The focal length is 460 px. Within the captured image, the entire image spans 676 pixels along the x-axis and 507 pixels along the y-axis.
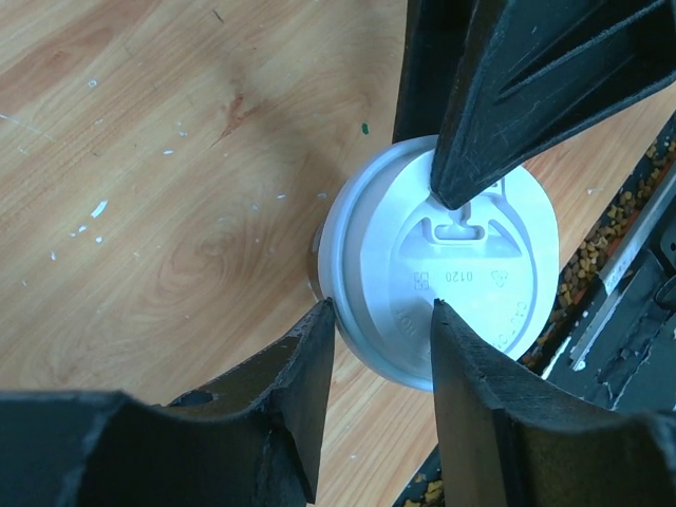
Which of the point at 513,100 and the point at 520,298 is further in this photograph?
the point at 520,298

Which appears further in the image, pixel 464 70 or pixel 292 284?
pixel 292 284

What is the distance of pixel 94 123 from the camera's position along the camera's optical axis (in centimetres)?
20.9

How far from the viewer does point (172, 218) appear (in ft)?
0.72

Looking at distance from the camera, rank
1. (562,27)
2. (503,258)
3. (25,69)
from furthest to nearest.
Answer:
(25,69), (503,258), (562,27)

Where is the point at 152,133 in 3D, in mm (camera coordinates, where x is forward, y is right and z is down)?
(216, -83, -54)

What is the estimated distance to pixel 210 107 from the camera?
0.22m

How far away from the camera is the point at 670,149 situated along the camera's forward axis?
339 mm

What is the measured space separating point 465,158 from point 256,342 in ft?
0.47

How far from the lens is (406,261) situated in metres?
0.14

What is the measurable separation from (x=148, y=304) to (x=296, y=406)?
0.506 feet

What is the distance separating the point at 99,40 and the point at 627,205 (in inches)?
13.81

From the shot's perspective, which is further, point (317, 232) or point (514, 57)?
point (317, 232)

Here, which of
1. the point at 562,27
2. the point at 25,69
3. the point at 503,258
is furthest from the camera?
the point at 25,69

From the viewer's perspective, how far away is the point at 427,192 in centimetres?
14.1

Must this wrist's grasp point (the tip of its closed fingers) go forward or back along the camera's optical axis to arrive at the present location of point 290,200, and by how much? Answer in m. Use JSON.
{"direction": "forward", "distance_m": 0.086}

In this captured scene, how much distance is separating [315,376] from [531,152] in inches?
3.72

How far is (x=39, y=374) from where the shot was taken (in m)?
0.20

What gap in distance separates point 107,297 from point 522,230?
176mm

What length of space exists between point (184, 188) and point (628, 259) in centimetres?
29.9

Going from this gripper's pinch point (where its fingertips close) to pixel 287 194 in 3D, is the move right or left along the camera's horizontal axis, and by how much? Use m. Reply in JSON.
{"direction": "left", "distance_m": 0.039}

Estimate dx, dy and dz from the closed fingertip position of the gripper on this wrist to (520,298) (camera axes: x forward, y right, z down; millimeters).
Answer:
(5, 49, -3)

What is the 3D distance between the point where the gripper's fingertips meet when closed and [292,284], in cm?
9.4

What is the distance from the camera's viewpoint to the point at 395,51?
0.830ft

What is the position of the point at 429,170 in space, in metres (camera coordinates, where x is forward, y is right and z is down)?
(0.141, 0.029, -0.026)

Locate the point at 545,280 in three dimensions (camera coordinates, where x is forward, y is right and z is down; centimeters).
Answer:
(15.3, 7.3, 0.9)

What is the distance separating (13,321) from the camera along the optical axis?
0.657 ft
